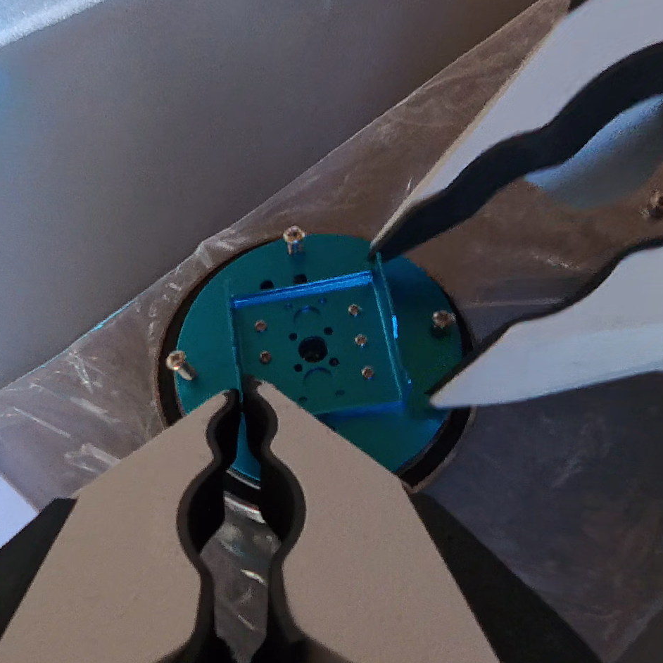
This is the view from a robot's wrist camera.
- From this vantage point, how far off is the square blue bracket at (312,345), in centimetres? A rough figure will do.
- 17 centimetres or so.
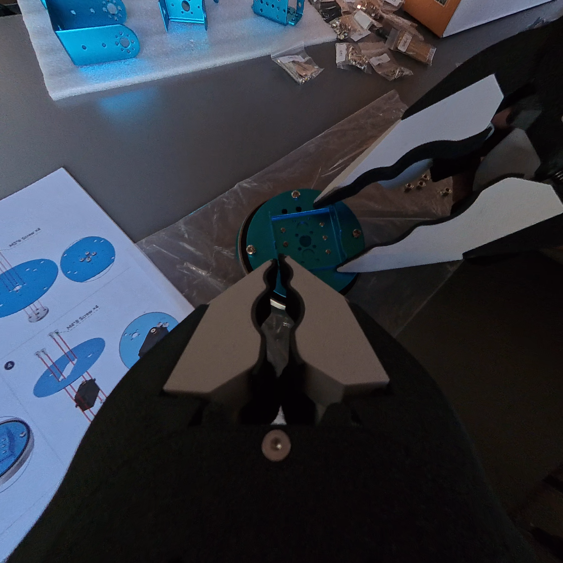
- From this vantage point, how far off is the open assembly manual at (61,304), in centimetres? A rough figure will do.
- 16 centimetres or so.
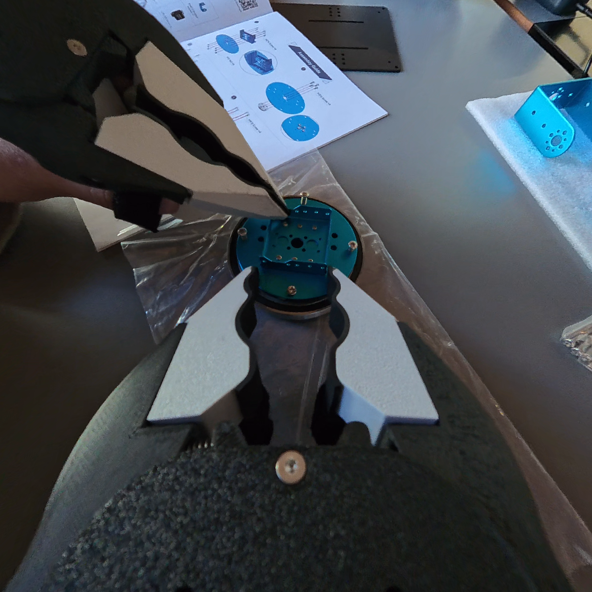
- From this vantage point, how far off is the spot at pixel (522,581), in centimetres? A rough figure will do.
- 4 centimetres or so.
